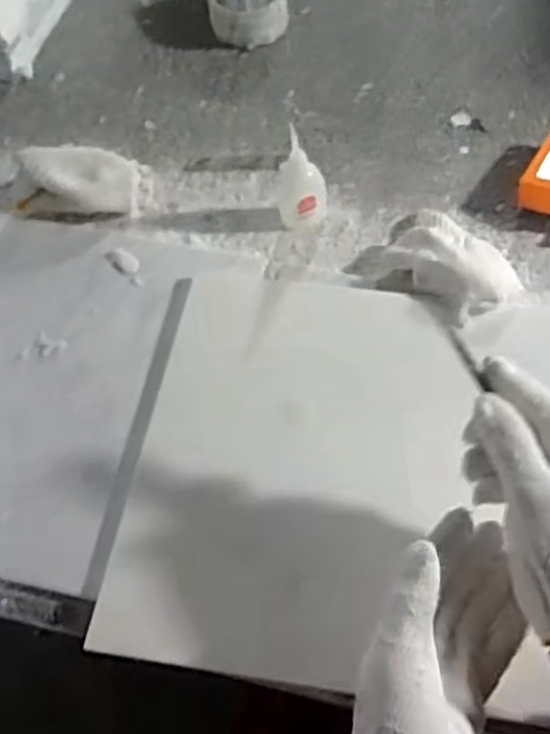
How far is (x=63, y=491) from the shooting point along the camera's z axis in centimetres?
58.2

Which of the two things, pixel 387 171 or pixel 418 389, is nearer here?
pixel 418 389

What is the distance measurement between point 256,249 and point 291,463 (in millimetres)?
208

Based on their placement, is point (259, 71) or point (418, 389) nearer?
point (418, 389)

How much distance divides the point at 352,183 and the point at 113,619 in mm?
426

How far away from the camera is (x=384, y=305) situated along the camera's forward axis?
0.617 metres

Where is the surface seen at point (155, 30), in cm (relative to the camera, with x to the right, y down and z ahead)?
(-12.9, -36.7, 83.4)

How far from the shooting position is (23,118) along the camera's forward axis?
0.790m

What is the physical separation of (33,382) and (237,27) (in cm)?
43.8

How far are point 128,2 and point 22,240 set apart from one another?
1.148 ft

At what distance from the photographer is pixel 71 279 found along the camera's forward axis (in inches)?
26.45

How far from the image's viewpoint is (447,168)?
0.710 m

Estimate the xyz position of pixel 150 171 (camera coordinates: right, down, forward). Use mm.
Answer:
(-117, -187, 736)

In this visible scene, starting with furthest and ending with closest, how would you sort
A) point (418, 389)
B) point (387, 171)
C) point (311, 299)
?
point (387, 171), point (311, 299), point (418, 389)

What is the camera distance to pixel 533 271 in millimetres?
645

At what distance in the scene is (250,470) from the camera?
1.874 ft

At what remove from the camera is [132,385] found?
2.040 feet

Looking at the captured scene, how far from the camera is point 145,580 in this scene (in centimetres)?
54.3

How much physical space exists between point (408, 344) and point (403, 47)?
384 mm

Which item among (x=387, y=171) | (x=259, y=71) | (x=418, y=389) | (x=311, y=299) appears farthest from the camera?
(x=259, y=71)

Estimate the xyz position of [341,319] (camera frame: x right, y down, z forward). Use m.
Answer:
(0.055, -0.039, 0.615)

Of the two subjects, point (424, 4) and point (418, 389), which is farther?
point (424, 4)

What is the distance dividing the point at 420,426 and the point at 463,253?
6.02 inches
